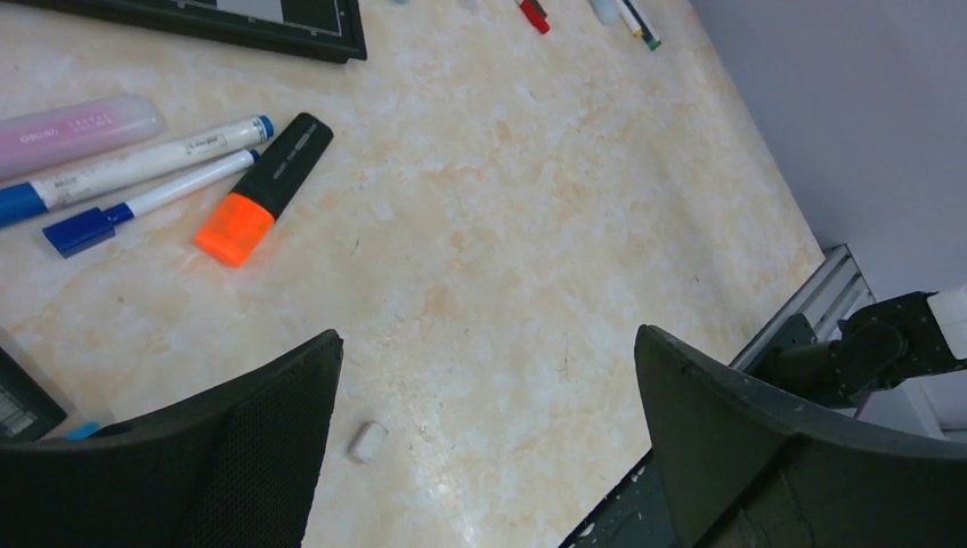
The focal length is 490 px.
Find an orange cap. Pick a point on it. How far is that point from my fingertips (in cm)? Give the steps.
Where the fingertips would meet: pixel (491, 338), depth ≈ 14.9 cm
Orange cap: pixel (240, 223), depth ≈ 25.4 cm
Forward = object depth - fingertip depth = 25.4 - 14.9 = 10.5 cm
Right of the fingertips ≈ -13.0 cm
Down from the fingertips ≈ -4.6 cm
Distance = sqrt(forward^2 + right^2 + down^2) = sqrt(10.5^2 + (-13.0)^2 + (-4.6)^2) = 17.3 cm
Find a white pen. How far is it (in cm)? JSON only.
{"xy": [82, 231], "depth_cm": 22.2}
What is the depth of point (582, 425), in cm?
35.6
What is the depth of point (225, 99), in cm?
28.6
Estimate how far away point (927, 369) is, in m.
0.378
